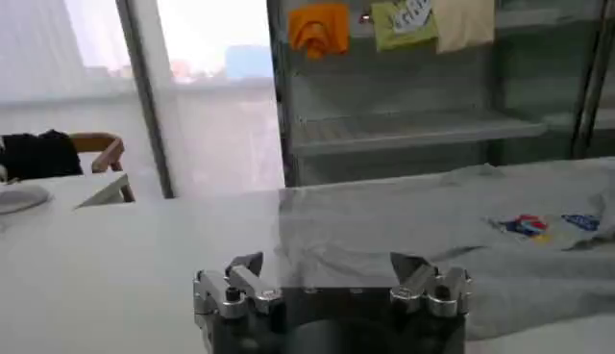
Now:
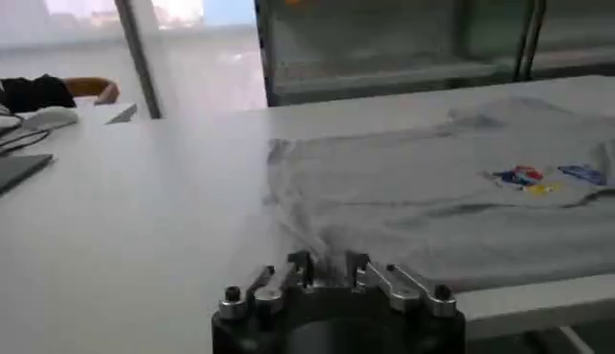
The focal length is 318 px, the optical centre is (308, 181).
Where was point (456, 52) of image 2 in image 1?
[495, 109]
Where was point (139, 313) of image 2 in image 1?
out of view
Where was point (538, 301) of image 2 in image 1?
out of view
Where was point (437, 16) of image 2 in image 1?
[469, 71]
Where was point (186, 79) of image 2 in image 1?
[198, 134]
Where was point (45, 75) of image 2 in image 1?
[51, 130]
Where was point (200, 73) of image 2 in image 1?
[212, 128]
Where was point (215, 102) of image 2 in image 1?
[227, 158]
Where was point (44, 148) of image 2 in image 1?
out of view
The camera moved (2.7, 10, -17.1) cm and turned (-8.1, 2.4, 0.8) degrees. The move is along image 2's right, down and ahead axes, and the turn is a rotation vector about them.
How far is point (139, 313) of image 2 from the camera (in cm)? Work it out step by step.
Same point in image 1: out of view, so can't triangulate
Estimated depth ≈ 24.0 cm
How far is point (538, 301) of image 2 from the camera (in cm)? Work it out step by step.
Same point in image 1: out of view, so can't triangulate
Estimated depth ≈ 22.2 cm
